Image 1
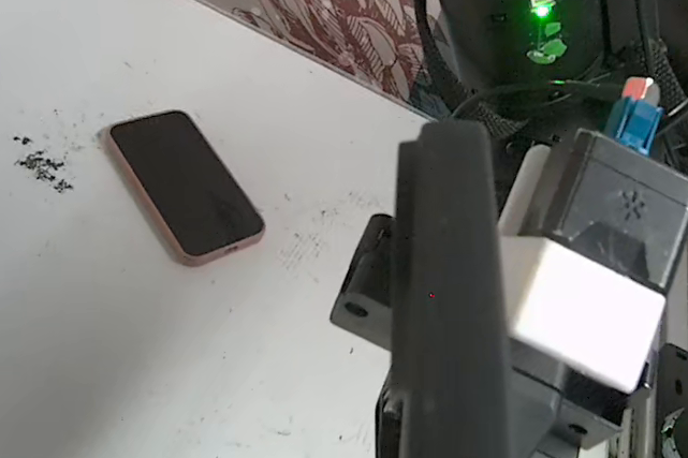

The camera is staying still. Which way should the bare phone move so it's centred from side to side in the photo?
Right.

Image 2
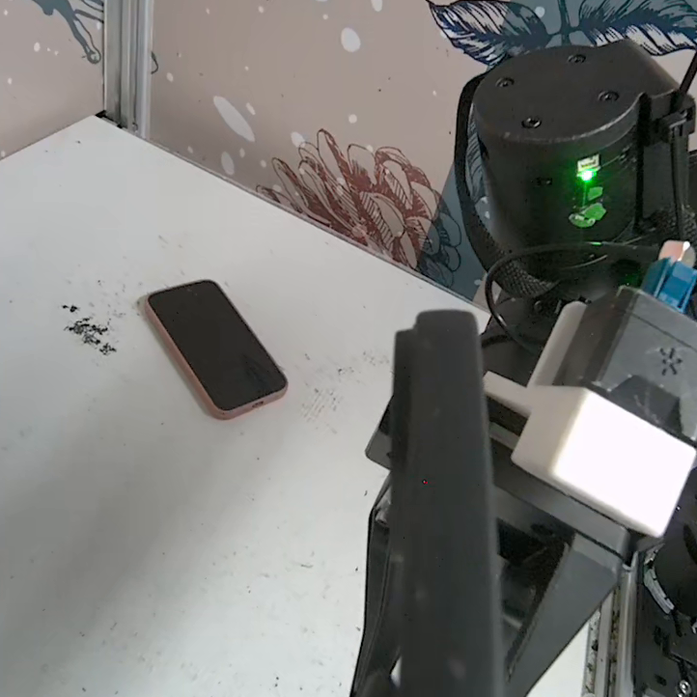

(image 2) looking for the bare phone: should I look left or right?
Left.

